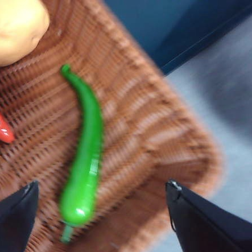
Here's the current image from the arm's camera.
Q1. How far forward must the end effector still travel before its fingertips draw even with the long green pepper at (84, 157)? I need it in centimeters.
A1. That'd be 10.4 centimeters.

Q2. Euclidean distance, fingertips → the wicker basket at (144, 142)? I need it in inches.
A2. The gap is 5.9 inches.

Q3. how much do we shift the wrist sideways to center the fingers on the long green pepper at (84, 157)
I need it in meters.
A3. 0.017 meters to the left.

